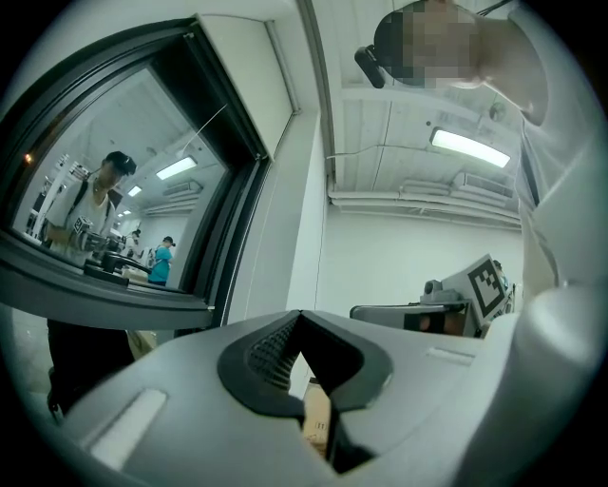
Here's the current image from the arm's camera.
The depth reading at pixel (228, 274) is 516 millimeters.
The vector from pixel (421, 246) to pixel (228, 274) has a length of 2593 millimeters.
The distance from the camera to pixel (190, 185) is 2351 millimeters.
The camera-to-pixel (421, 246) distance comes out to 1902 millimeters.
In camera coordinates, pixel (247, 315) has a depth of 473 millimeters.
